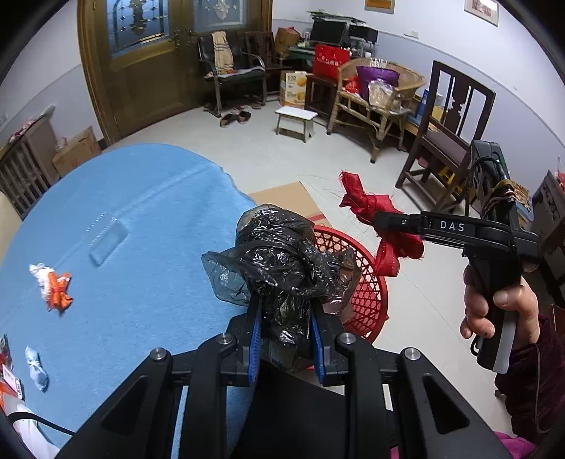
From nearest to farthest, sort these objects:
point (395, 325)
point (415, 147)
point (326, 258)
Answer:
point (326, 258) < point (395, 325) < point (415, 147)

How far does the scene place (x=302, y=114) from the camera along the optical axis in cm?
145.2

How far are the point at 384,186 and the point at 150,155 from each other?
1.359 meters

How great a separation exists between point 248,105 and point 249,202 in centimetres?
227.8

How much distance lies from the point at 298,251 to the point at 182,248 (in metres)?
0.221

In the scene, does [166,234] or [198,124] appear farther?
[198,124]

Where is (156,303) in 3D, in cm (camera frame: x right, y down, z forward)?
(-16.0, 7.8, 23.6)

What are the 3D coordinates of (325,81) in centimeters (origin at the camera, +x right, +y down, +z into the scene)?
(36.6, -133.6, 140.0)

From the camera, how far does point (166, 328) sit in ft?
0.721

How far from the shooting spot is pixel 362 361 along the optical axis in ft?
0.207

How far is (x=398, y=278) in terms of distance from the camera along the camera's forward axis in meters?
0.920

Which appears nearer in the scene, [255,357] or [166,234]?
[255,357]

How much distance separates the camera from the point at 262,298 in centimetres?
10.9

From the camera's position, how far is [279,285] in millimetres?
107

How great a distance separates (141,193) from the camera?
352 millimetres

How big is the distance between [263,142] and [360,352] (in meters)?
1.730

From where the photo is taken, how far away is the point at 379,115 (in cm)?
127.1
